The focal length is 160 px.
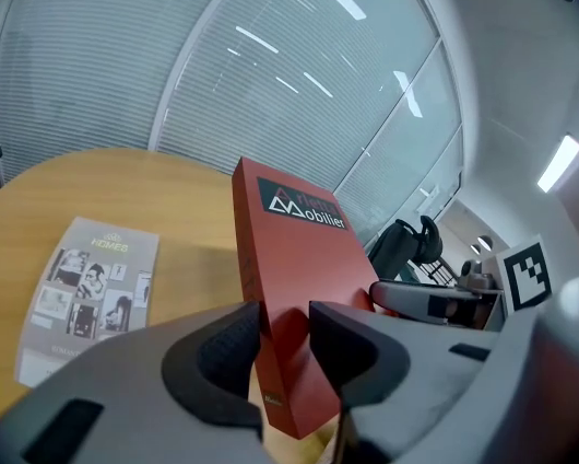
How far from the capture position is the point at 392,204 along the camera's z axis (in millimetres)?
1600

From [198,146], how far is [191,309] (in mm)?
692

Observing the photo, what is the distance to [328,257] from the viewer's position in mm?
146

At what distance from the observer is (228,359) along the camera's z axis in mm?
64

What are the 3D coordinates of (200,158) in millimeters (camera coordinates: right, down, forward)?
(-418, -344, 673)

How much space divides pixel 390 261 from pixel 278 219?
58.9 centimetres

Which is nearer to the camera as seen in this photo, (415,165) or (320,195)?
(320,195)

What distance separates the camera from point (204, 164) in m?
0.700

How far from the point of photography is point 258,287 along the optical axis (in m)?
0.110

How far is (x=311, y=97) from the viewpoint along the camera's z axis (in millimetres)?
660

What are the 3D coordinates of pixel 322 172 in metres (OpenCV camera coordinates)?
(0.213, -0.377, 0.998)

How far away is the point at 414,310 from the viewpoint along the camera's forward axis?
0.123 m

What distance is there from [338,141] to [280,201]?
0.939m

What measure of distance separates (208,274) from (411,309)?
0.342 meters

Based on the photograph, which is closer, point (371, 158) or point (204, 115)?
point (204, 115)

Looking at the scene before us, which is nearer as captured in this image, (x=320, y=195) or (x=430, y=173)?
(x=320, y=195)

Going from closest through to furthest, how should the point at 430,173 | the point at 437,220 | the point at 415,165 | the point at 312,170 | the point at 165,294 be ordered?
the point at 165,294 → the point at 312,170 → the point at 415,165 → the point at 430,173 → the point at 437,220

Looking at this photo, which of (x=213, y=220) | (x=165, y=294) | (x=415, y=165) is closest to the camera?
(x=165, y=294)

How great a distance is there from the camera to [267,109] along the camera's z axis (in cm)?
63.8

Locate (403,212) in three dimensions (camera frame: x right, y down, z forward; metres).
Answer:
(1.457, -0.229, 1.865)

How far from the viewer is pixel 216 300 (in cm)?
28.9

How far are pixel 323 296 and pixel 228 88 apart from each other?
0.799 m

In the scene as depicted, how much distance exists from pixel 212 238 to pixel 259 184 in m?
0.311
